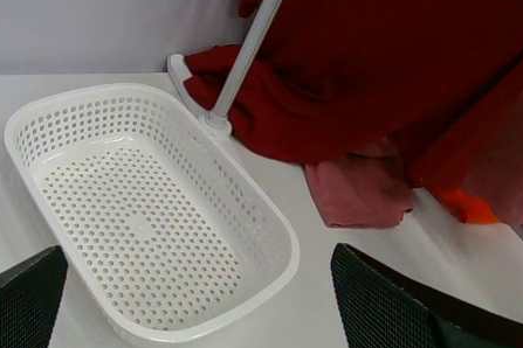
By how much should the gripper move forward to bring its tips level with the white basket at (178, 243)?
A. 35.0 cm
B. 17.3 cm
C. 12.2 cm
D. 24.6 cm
D
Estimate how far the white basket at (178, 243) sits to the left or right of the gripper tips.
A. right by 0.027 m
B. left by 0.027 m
B
